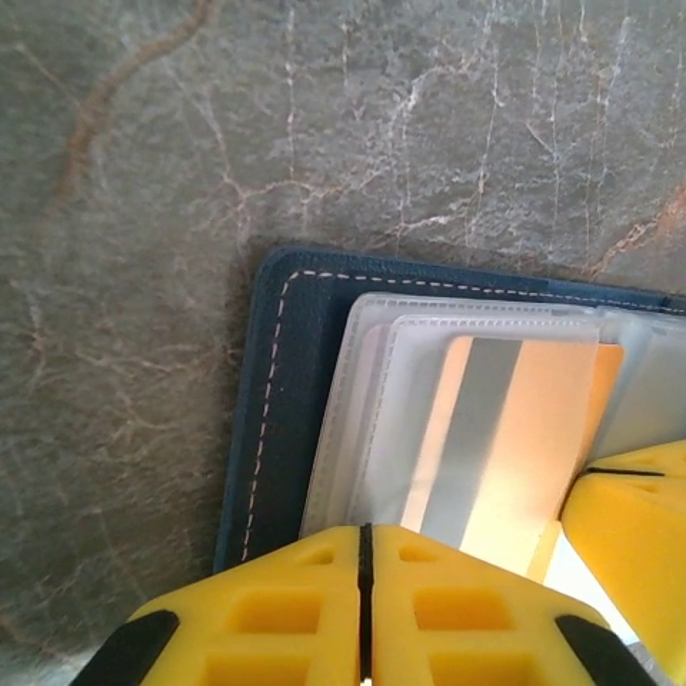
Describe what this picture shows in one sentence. A dark blue card holder with light stitching lies open on a grey, veined stone-like surface, showing clear plastic sleeves with an orange card that has a grey stripe, with yellow gripper fingers in the foreground.
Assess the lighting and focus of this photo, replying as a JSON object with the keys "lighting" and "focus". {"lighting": "uneven, with a bright overexposed patch at the lower right and dimmer areas on the left", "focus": "slightly soft"}
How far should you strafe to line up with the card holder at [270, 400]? In the left-right direction, the card holder at [270, 400] is displaced from the claw by 1.4 cm left.
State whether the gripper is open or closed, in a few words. Unclear; only parts of the fingers are visible.
